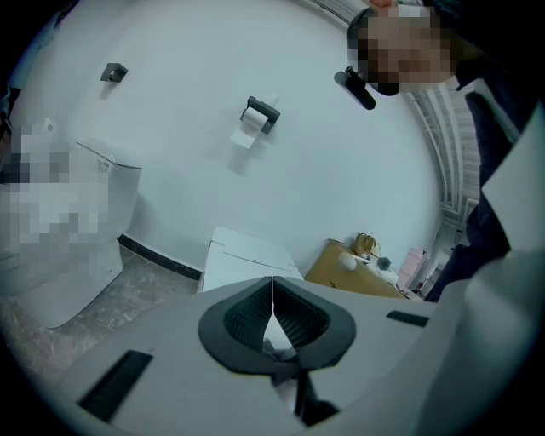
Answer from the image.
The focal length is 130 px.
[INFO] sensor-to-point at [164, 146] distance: 20.1 inches
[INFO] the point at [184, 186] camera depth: 23.5 inches
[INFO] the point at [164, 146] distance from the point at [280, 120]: 25.2 inches
